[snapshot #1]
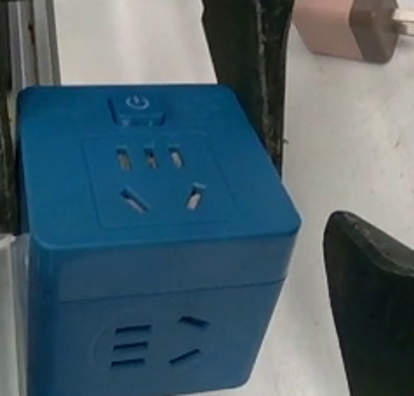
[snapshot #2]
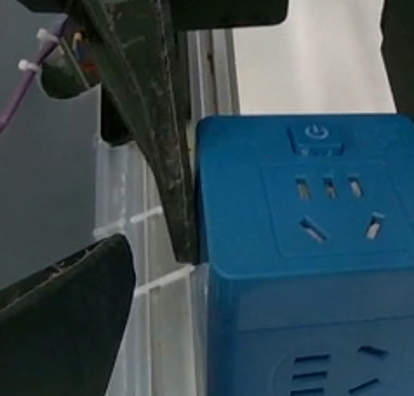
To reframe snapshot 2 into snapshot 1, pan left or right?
right
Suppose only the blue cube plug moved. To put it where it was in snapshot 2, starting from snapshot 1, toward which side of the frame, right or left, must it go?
right
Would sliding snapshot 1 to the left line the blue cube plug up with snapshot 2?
no
